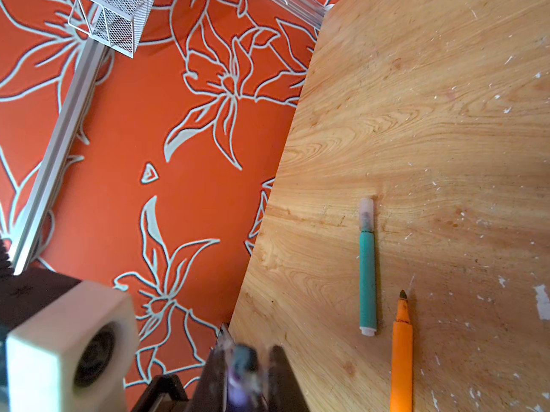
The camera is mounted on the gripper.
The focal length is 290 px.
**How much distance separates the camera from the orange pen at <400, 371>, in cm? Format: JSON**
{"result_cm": 24.6}

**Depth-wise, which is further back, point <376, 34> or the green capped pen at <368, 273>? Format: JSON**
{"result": "point <376, 34>"}

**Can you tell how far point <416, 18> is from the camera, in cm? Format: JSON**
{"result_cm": 38.4}

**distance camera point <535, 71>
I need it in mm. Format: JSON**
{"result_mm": 241}

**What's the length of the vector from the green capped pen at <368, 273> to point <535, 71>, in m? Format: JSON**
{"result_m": 0.207}

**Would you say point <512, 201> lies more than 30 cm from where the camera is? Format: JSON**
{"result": false}

